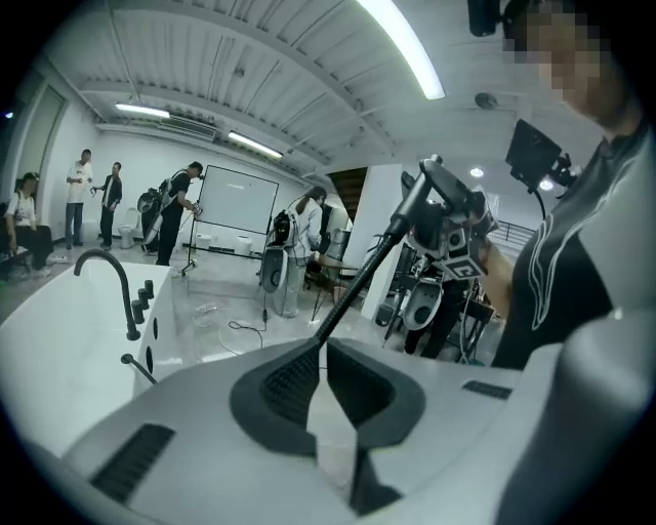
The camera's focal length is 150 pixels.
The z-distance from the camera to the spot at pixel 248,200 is 7.1 feet.
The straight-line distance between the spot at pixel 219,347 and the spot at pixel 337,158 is 12.4 feet.
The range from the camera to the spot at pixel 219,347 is 3.2 feet.
